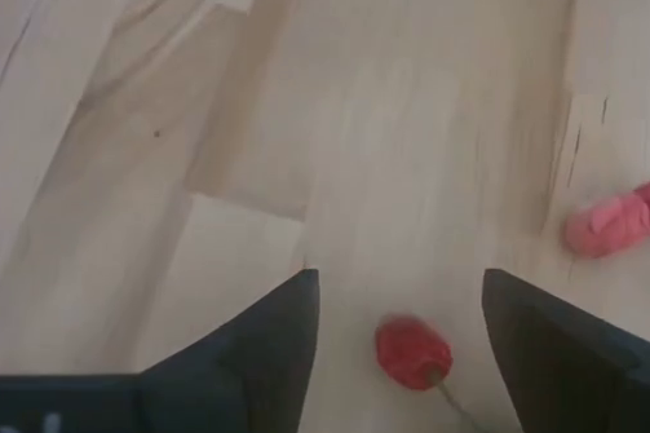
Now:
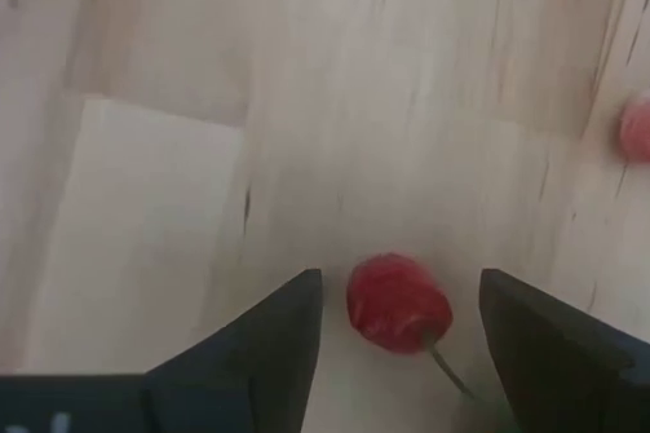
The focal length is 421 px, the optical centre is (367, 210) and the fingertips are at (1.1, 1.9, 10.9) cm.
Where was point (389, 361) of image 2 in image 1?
[407, 395]
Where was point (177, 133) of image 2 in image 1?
[257, 224]
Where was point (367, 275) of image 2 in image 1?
[388, 329]
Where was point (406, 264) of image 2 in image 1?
[417, 321]
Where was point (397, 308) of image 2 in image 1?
[411, 353]
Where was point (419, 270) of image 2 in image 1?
[427, 327]
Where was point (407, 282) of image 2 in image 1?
[418, 335]
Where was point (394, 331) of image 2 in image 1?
[410, 370]
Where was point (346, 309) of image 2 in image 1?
[374, 352]
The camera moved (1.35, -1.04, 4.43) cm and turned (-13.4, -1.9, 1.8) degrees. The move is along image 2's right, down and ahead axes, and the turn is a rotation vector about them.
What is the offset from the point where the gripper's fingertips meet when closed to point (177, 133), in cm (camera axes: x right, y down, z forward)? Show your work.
Same point in image 1: (257, 224)
Lens distortion: small
Without the rotation = (257, 224) rotated by (13.4, 1.9, -1.8) degrees = (269, 128)
Disparity in x = 269 - 177 = 92 px
Pixels from centre = 269 - 367 = -98 px
Depth = (focal length × move right - pixels from centre × move ahead) / disparity = (421 × 1.35 - (-98) × 4.43) / 92 = (568.35 - (-434.14)) / 92 = 1002.49 / 92 = 10.9 cm
Right of the camera = (x - centre x) × depth / focal length = (177 - 367) × 10.9 / 421 = -4.9 cm
Down from the camera = (y - centre y) × depth / focal length = (133 - 210) × 10.9 / 421 = -2.0 cm
Offset = (right, down, depth) - fingertips = (-4.9, -2.0, 10.9) - (1.1, 1.9, 10.9) = (-6.0, -3.9, 0.0) cm
Between the fingers? no
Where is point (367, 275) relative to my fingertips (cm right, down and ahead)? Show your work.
Same point in image 1: (388, 329)
Lens distortion: small
Without the rotation = (388, 329) rotated by (13.4, 1.9, -1.8) degrees = (403, 227)
Disparity in y = 227 - 275 = -48 px
Pixels from centre = 227 - 210 = 17 px
Depth = (focal length × move down - pixels from centre × move ahead) / disparity = (421 × (-1.04) - 17 × 4.43) / (-48) = (-437.84 - 75.31) / (-48) = -513.15 / (-48) = 10.7 cm
Right of the camera = (x - centre x) × depth / focal length = (367 - 367) × 10.7 / 421 = 0.0 cm
Down from the camera = (y - centre y) × depth / focal length = (275 - 210) × 10.7 / 421 = 1.7 cm
Offset = (right, down, depth) - fingertips = (0.0, 1.7, 10.7) - (1.1, 1.9, 10.9) = (-1.1, -0.2, -0.2) cm
Between the fingers? yes
